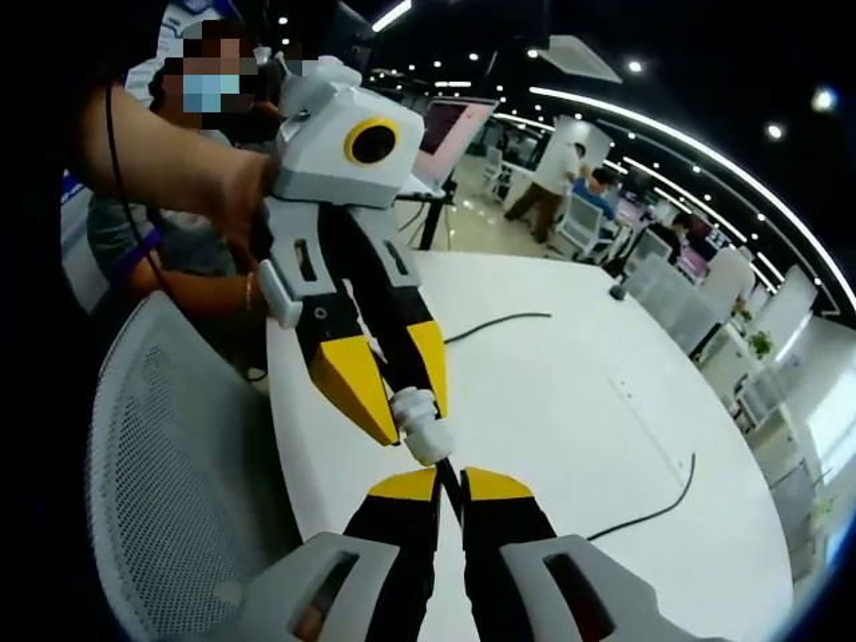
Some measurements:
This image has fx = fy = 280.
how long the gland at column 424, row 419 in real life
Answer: I make the gland at column 424, row 419 about 3.3 centimetres.
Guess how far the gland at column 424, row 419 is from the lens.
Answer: Estimated at 11.0 centimetres.
